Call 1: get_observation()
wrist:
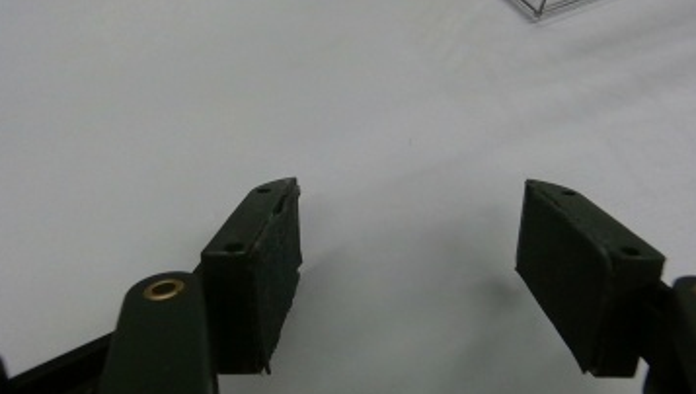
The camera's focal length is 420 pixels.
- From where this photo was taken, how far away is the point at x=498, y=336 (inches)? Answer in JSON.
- {"result_in": 4.2}
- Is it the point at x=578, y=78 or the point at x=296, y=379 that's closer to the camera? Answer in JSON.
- {"result": "point at x=296, y=379"}
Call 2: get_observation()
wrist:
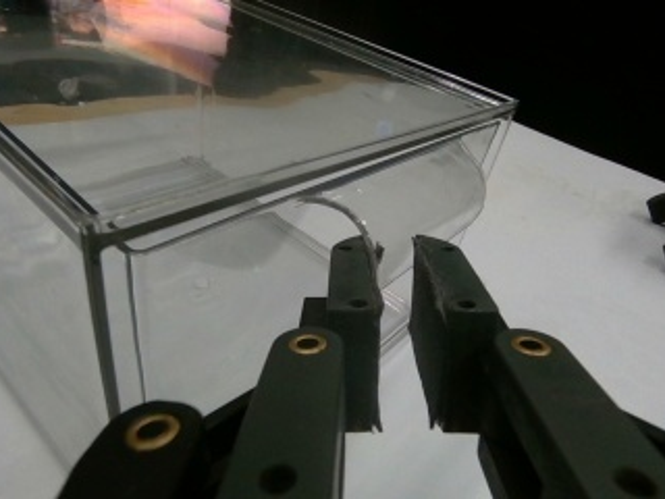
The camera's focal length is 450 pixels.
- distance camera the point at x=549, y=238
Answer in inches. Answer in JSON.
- {"result_in": 12.9}
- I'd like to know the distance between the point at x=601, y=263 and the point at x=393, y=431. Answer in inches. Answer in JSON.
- {"result_in": 8.8}
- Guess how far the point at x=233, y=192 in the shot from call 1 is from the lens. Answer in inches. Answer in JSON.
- {"result_in": 5.2}
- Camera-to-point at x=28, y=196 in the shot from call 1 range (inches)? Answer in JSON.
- {"result_in": 5.3}
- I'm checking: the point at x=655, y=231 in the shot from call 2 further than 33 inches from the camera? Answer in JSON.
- {"result": false}
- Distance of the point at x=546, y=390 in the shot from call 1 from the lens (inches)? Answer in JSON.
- {"result_in": 3.9}
